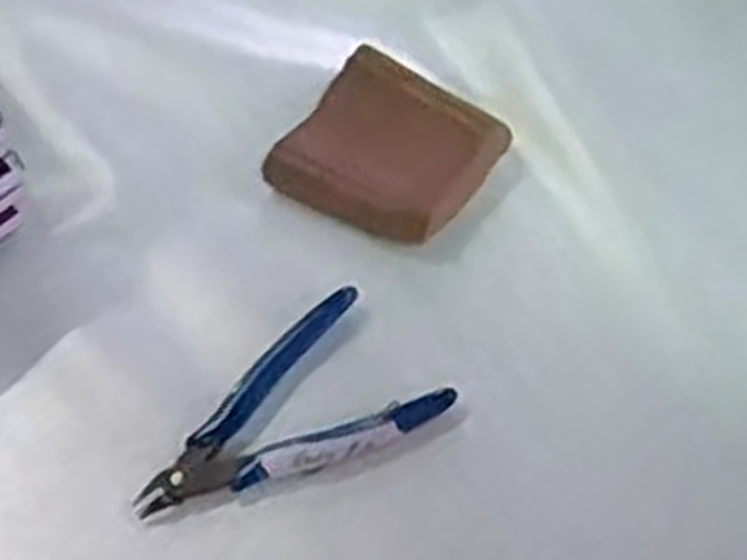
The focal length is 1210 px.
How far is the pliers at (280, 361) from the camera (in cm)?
48.1
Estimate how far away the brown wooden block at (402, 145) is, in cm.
56.7
